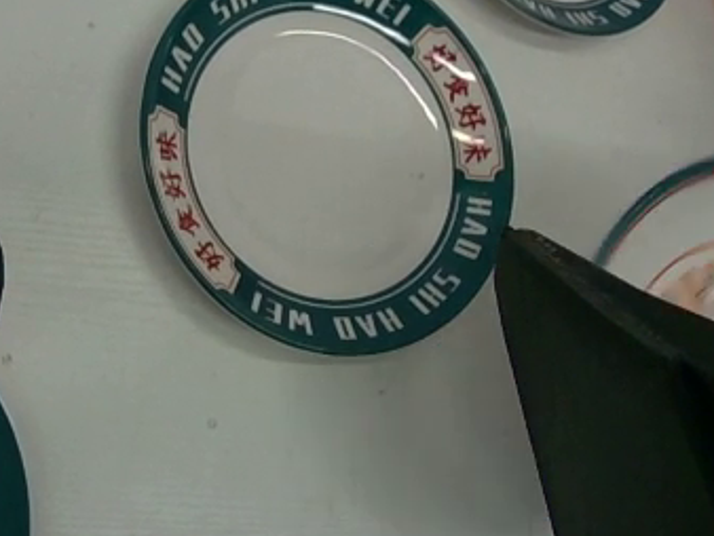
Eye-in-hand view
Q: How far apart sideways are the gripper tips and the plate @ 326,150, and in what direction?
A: Right: 3.0 centimeters
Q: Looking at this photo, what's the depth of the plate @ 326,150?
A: 40.8 centimeters
